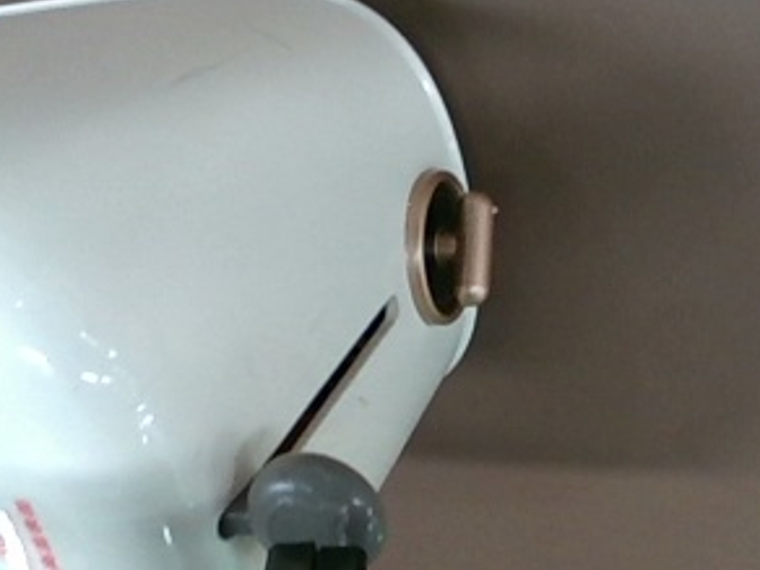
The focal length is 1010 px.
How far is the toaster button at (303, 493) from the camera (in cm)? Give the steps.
Real size ≈ 1.4 cm
Edge pixels: (300, 542), (307, 454)
Size in pixels = √((307 − 300)² + (542 − 454)²) = 88 px
Depth = focal length × real size / size in pixels = 1010 × 1.4 / 88 = 16.1 cm
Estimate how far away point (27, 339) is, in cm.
15.5
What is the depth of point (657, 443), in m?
0.311
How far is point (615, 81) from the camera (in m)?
0.264
